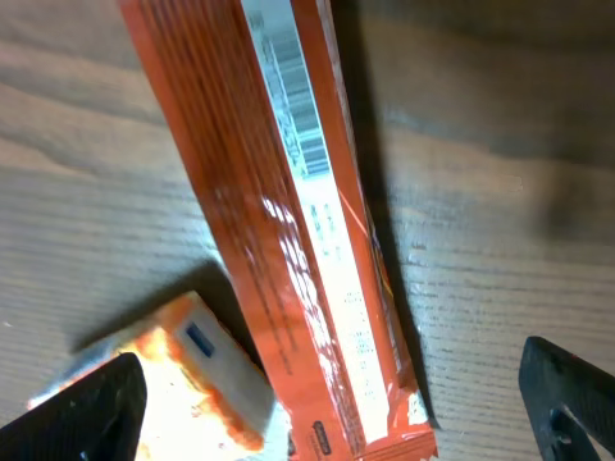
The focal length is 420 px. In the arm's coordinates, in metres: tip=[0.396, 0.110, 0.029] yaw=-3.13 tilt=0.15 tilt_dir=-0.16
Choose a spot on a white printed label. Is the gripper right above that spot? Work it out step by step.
White printed label: at (304, 154)
Spot straight below the gripper: (333, 325)
Offset right in the image ≈ -0.007 m
Offset up in the image ≈ 0.047 m
Image right, in the arm's axes = (cos(yaw), sin(yaw)) = (cos(-3.13), sin(-3.13)) = (-1.000, -0.012)
Image up, in the arm's axes = (-sin(yaw), cos(yaw)) = (0.012, -1.000)
Move = offset right · image right + offset up · image up = -0.007 · (-1.000, -0.012) + 0.047 · (0.012, -1.000) = (0.008, -0.047) m
Goal = tip + move = (0.396, 0.110) + (0.008, -0.047) = (0.404, 0.063) m
Length of the move = √(0.008² + (-0.047)²) = 0.048 m
Lined up (within 0.02 m)? 0.048 ≥ 0.02, so no
